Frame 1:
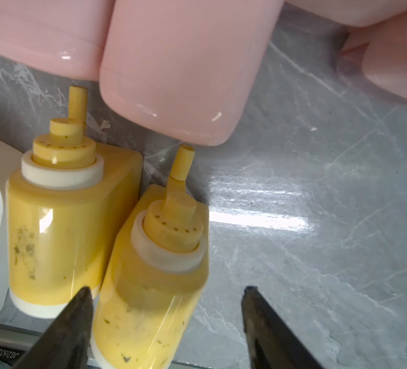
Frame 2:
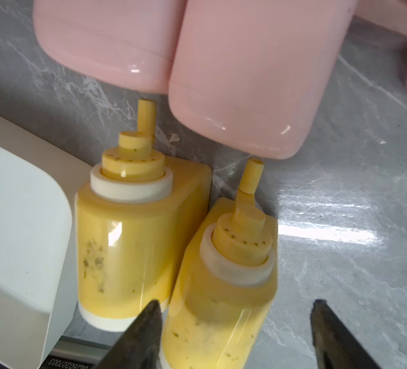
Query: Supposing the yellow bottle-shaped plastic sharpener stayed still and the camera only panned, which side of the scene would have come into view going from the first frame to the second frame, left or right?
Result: left
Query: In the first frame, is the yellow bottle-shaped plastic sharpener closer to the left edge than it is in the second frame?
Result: yes
